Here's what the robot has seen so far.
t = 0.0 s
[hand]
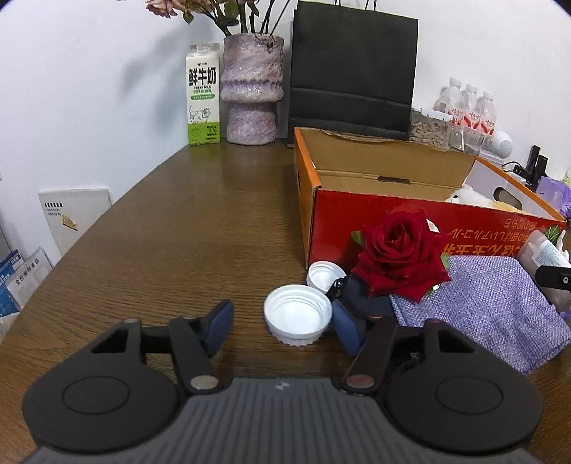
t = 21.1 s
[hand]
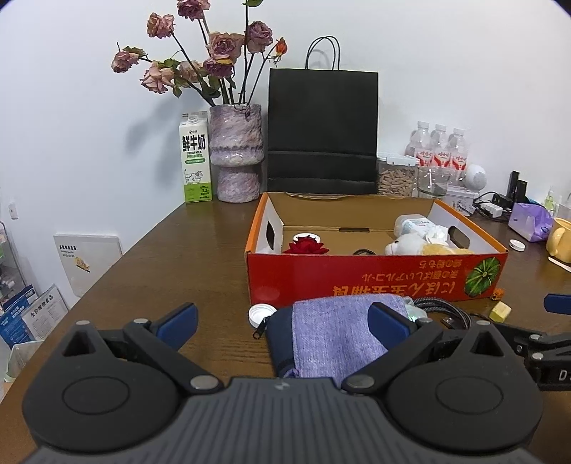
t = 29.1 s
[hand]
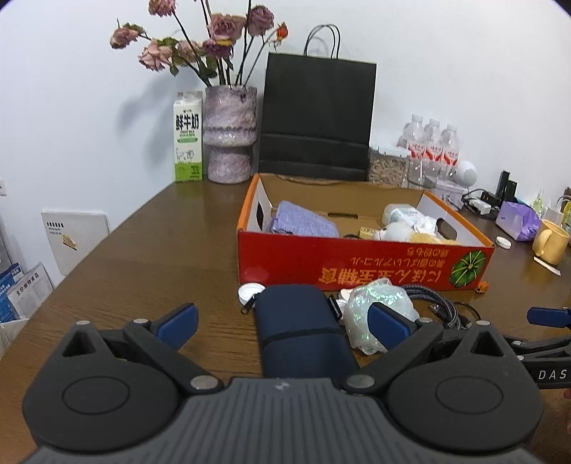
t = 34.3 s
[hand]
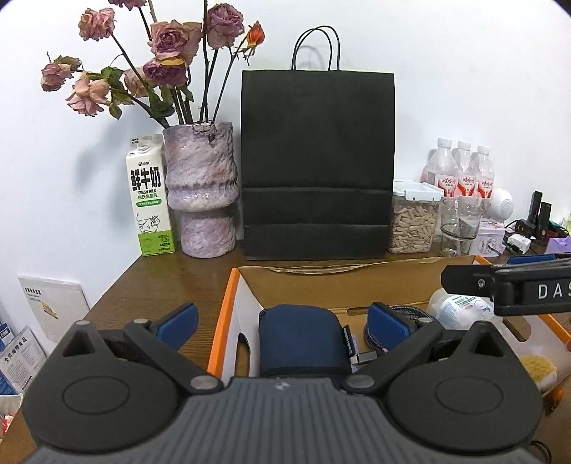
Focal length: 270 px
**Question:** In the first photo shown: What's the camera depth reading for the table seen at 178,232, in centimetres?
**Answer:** 25.4

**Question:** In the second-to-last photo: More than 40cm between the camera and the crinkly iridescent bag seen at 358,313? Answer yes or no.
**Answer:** no

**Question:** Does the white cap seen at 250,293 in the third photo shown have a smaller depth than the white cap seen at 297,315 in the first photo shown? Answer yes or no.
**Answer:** no

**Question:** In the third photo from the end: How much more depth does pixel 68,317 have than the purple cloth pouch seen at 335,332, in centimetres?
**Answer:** 5.3

